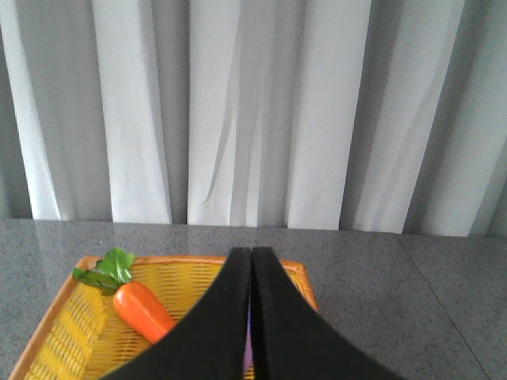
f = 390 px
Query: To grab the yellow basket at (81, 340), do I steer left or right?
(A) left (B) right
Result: A
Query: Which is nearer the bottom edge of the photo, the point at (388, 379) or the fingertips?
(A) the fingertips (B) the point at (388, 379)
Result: B
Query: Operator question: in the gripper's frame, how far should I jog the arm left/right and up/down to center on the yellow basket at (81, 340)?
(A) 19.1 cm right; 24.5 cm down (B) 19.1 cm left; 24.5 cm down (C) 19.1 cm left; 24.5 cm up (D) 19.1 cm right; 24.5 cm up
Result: B
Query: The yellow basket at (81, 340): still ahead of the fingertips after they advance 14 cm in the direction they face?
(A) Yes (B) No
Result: A
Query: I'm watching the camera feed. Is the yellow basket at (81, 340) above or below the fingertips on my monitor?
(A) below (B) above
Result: A
